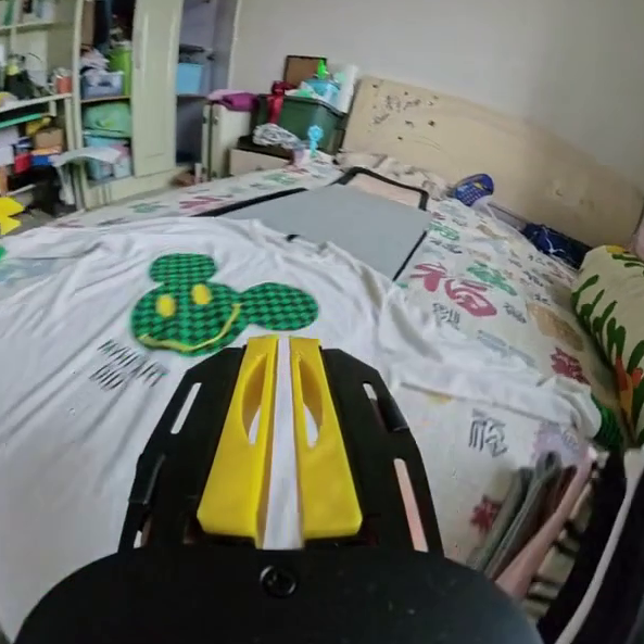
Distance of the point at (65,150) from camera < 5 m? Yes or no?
yes
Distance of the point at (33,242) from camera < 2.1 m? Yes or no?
yes
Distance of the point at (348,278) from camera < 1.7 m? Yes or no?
yes
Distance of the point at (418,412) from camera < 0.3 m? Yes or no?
no
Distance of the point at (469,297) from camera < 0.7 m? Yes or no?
no
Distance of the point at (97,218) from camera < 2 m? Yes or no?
yes
